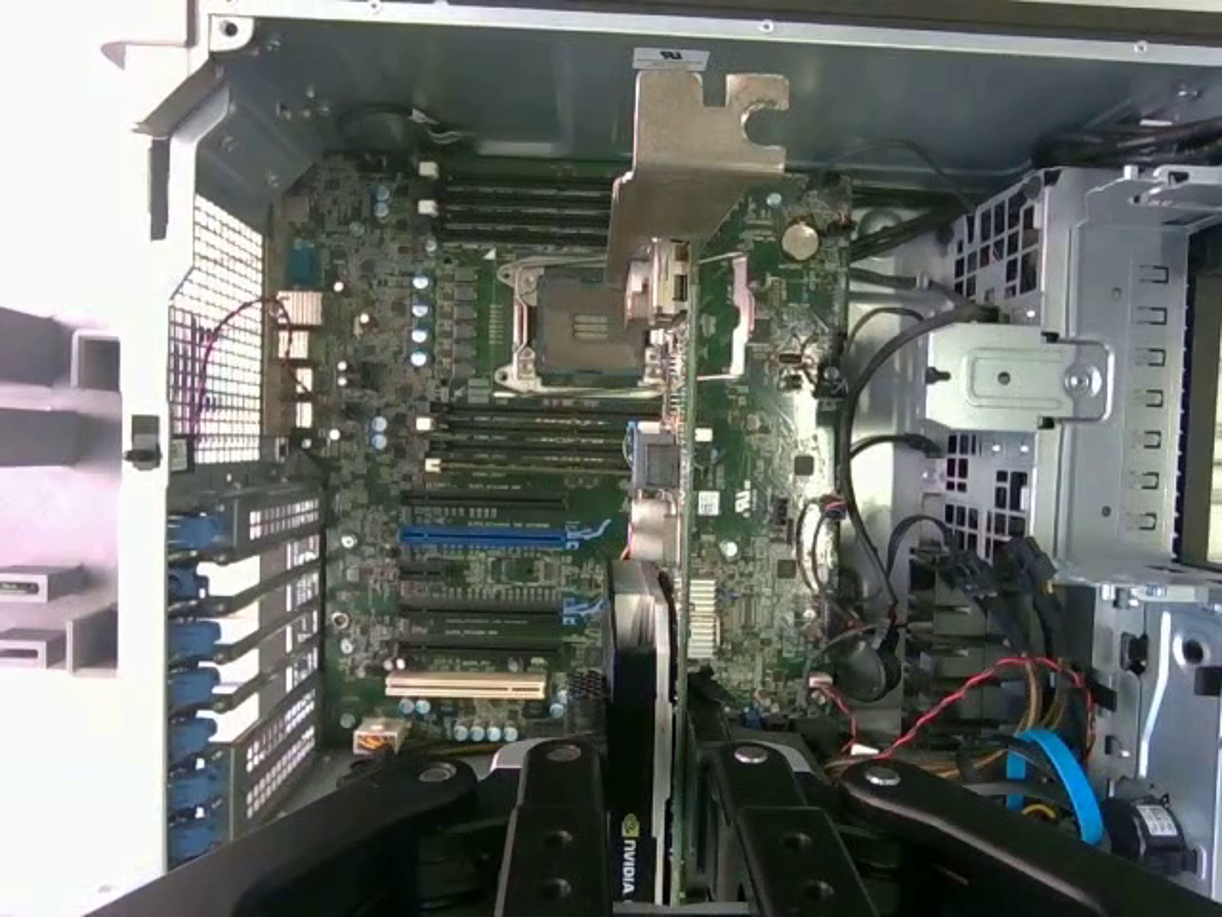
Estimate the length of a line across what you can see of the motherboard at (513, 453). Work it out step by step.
True span ≈ 28.6 cm
Edges: (312, 453), (831, 453)
Apparent span = 831 − 312 = 519 px
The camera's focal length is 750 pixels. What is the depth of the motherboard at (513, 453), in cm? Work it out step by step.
Depth = focal length × true span / apparent span = 750 × 28.6 / 519 = 41.3 cm
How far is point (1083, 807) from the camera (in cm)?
27.0
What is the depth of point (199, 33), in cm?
25.9
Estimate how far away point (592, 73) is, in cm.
30.5
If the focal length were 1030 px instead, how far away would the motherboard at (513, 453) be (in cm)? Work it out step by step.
Depth = focal length × true span / apparent span = 1030 × 28.6 / 519 = 56.8 cm
